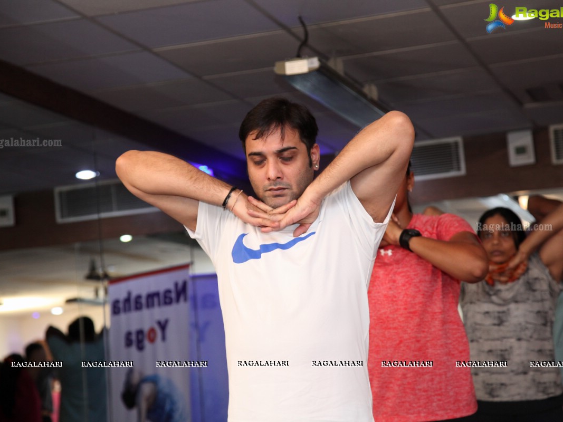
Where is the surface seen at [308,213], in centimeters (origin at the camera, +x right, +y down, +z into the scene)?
(7, 1, 165)

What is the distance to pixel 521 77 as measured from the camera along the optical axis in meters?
4.29

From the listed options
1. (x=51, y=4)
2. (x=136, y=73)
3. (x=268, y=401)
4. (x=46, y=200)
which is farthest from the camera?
(x=46, y=200)

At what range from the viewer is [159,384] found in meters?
5.41

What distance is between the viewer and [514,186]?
5.48 m

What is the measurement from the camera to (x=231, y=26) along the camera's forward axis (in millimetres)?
3322

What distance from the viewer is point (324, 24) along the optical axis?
3381mm

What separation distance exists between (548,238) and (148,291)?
321 cm

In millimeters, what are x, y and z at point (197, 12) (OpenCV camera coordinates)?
(-383, -899, 3155)

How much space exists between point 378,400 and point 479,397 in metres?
0.92

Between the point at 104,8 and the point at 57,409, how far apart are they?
2.53 metres

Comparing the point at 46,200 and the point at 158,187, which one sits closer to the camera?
the point at 158,187

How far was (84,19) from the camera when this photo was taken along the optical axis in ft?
10.3

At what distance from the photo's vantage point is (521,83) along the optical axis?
439cm

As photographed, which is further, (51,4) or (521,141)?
(521,141)

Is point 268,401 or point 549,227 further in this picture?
point 549,227

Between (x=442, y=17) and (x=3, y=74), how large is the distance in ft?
7.32

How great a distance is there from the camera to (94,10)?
10.1ft

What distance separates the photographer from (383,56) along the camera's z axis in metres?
3.84

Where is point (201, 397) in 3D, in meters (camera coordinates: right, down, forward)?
(-0.70, 1.65, 6.14)

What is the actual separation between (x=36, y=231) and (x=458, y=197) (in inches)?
127

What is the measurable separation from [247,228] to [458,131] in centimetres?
409

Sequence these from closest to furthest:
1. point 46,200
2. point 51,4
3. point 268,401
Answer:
1. point 268,401
2. point 51,4
3. point 46,200
